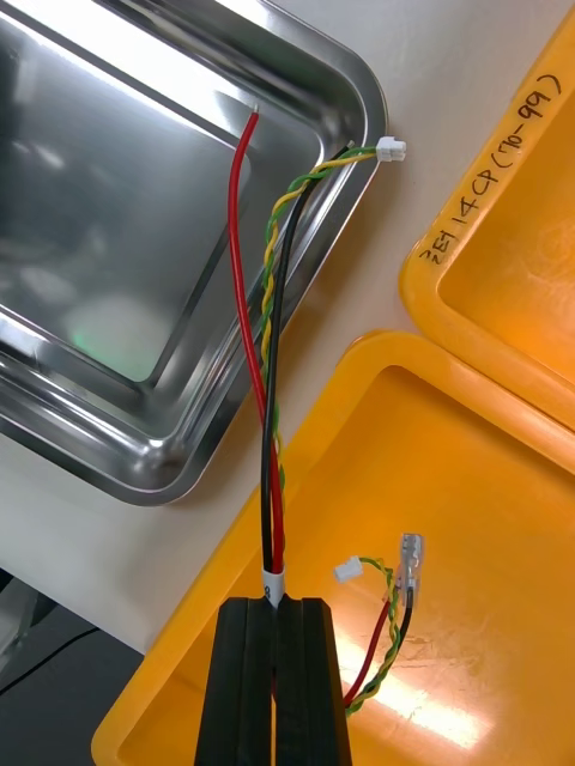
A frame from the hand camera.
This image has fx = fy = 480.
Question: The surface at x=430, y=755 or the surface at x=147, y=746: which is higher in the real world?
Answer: surface at x=147, y=746

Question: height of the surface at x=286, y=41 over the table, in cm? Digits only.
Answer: 2.9

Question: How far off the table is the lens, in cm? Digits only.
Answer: 26.8

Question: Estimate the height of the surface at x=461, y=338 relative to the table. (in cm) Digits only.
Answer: 6.7

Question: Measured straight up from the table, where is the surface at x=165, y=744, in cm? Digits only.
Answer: 4.3

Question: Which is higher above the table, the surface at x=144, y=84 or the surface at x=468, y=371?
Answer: surface at x=468, y=371

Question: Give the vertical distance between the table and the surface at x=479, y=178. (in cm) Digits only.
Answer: 6.8

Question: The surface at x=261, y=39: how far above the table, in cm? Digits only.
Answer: 2.3

